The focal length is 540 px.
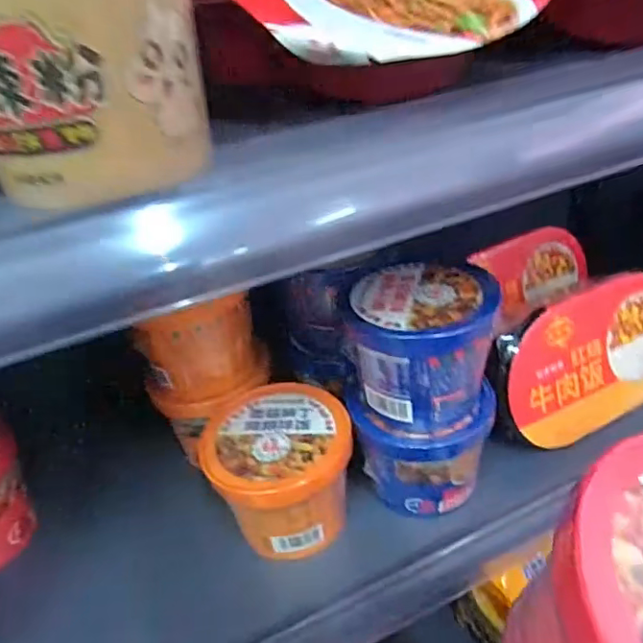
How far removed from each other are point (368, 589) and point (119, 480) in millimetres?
253

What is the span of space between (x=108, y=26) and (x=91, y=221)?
75 millimetres

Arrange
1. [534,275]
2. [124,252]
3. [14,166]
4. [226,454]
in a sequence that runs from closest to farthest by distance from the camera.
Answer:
[14,166]
[124,252]
[226,454]
[534,275]

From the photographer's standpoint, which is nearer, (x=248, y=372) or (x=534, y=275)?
(x=248, y=372)

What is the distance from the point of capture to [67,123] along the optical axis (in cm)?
19.5

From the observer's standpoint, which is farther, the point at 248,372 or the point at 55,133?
the point at 248,372

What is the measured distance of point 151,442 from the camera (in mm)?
526

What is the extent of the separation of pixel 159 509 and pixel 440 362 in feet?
1.071

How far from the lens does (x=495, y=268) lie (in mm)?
572

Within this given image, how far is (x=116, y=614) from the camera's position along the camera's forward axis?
0.492m

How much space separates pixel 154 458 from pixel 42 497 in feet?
0.328

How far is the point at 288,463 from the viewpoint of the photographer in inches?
15.37

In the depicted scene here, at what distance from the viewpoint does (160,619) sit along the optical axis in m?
0.502

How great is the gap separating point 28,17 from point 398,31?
0.147m

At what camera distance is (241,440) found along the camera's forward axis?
419 millimetres

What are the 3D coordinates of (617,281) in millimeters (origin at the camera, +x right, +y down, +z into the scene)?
(264, -35, 482)

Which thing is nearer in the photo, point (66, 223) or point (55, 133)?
point (55, 133)

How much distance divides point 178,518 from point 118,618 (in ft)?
0.317

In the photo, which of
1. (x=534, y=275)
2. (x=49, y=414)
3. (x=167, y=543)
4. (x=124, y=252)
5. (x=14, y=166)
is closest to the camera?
(x=14, y=166)

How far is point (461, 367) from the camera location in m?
0.370

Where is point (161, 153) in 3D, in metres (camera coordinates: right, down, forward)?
(-0.064, -0.068, 0.218)

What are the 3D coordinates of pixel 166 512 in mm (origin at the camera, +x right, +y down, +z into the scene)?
(-151, 185, 525)

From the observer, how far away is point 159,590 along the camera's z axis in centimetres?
50.9
